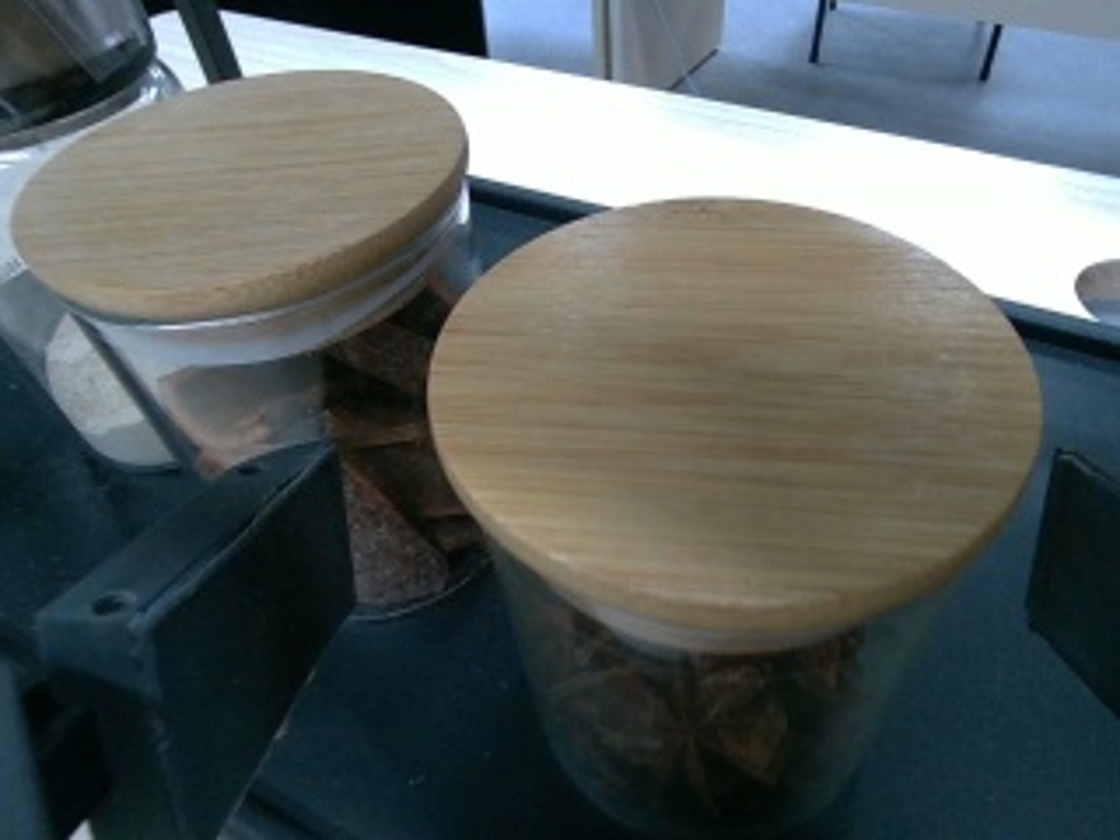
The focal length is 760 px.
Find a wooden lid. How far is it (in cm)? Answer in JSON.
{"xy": [243, 197], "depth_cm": 11.0}
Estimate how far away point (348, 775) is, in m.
0.139
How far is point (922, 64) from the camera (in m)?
1.921
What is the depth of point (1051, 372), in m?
0.202
